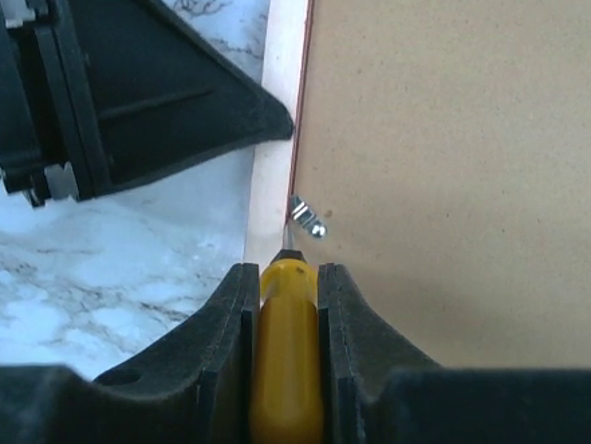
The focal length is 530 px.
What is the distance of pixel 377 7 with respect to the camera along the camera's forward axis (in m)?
0.210

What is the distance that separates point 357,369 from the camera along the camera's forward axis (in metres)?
0.076

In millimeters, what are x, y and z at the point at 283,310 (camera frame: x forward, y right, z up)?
(107, -2, -18)

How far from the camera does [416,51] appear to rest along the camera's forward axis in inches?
8.29

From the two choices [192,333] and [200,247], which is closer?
[192,333]

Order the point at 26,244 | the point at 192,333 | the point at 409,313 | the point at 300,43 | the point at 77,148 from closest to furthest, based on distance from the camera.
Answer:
the point at 192,333 < the point at 77,148 < the point at 300,43 < the point at 409,313 < the point at 26,244

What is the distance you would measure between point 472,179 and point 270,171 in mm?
84

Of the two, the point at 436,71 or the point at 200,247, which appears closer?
the point at 436,71

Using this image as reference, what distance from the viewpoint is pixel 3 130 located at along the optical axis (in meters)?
0.130

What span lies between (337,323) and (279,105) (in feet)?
0.401

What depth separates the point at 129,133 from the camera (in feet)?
0.545

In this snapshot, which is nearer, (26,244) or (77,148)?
(77,148)

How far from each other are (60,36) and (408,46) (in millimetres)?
132

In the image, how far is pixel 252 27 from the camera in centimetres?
22.6

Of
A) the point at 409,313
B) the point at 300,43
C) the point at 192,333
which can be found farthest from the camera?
the point at 409,313

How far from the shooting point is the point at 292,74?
0.686 ft

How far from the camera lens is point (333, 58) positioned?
21.6 cm

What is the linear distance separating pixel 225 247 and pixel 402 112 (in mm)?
98

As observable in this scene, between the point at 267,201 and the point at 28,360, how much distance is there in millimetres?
144

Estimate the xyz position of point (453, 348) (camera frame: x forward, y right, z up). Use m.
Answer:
(0.227, 0.069, -0.055)

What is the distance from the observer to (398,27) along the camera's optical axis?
210 millimetres

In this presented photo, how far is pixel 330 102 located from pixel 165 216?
9.0 centimetres

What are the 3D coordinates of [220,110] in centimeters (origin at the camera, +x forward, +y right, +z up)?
(18.5, -2.6, 3.9)
